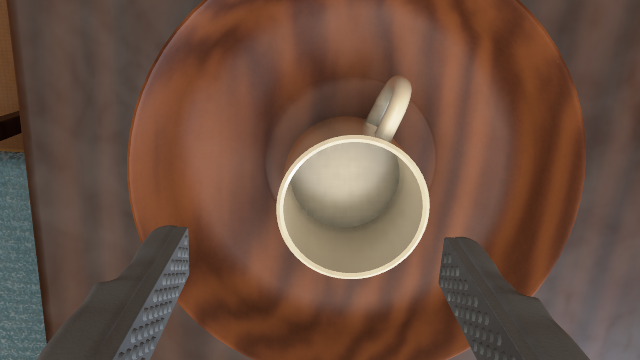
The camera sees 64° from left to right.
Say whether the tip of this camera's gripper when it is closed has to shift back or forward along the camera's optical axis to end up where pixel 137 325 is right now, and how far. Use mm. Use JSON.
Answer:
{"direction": "back", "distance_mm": 53}

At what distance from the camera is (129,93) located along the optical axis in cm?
36.2

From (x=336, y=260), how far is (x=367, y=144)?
0.283ft

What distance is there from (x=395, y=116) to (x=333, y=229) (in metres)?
0.112

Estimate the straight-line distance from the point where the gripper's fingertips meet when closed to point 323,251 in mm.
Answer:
170

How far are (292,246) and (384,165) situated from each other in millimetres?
99

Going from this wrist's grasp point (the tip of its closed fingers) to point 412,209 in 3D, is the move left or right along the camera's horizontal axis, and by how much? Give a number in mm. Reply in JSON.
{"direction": "right", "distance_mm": 60}

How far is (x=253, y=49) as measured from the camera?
1.099 feet

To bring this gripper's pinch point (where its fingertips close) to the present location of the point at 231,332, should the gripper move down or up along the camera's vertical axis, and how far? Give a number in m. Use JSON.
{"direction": "down", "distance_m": 0.079}

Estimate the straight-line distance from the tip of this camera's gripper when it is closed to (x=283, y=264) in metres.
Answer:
0.224

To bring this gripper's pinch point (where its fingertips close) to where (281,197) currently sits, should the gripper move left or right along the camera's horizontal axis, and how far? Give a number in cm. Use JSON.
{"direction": "left", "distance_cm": 2.1}

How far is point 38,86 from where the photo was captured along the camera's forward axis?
0.359 m

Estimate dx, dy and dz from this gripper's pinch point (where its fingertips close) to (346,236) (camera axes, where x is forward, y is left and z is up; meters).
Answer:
(0.199, -0.020, -0.016)

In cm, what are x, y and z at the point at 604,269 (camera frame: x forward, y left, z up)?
(41.1, -22.6, -7.1)

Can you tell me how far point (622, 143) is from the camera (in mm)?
380

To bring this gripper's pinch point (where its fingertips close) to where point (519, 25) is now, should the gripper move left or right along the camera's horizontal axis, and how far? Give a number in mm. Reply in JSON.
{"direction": "right", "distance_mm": 116}

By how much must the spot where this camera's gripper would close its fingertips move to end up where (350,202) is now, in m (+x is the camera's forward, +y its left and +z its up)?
(0.209, -0.023, 0.008)

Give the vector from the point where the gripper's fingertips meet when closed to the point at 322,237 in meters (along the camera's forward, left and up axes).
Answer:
(0.189, -0.003, -0.015)

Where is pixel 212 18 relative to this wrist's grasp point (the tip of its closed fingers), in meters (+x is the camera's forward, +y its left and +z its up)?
(0.130, 0.060, 0.117)

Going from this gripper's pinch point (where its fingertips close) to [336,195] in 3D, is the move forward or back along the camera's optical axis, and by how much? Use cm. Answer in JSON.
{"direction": "forward", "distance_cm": 20.7}
